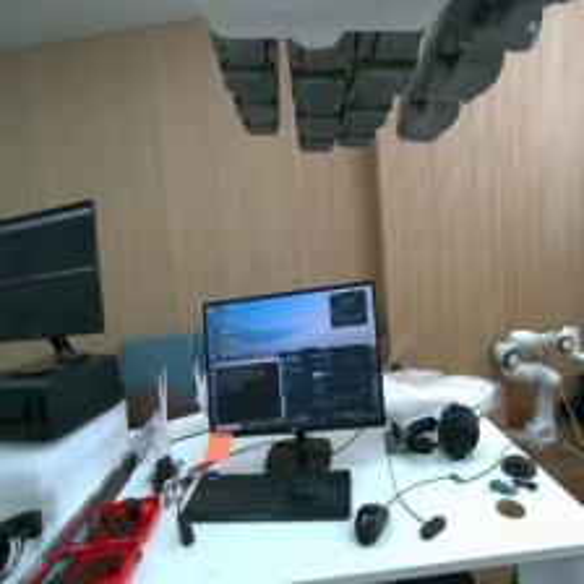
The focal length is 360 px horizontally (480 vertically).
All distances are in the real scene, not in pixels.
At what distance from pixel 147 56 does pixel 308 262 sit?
5.483ft

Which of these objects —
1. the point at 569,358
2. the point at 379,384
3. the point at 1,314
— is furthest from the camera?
the point at 569,358

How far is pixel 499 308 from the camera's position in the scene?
8.553 ft

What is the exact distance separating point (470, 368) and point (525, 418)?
1.711ft

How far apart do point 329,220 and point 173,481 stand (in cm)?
193.1

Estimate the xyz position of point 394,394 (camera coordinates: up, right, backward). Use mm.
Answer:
(-244, 309, -1111)

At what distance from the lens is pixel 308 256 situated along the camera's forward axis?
271.2cm

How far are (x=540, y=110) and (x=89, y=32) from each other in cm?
328.4

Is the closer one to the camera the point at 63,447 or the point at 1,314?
the point at 63,447

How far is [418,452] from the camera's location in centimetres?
105.2

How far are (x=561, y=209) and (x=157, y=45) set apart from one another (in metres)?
3.115

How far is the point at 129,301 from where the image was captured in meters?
2.723

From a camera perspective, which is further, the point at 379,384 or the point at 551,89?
the point at 551,89

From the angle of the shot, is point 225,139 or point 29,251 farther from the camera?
point 225,139

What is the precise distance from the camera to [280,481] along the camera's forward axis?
100.0cm

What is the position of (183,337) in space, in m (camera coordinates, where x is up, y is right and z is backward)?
(-0.252, -0.805, -2.569)

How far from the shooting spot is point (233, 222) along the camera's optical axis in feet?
8.828

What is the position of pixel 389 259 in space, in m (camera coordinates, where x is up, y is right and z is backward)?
(0.171, 0.675, -2.565)

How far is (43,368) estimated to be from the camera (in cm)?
114.8

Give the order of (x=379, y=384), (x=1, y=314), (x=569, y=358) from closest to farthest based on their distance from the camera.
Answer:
(x=379, y=384) → (x=1, y=314) → (x=569, y=358)

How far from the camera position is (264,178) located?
2680mm

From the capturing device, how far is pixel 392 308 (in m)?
2.584

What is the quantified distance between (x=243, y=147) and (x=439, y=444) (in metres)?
2.149
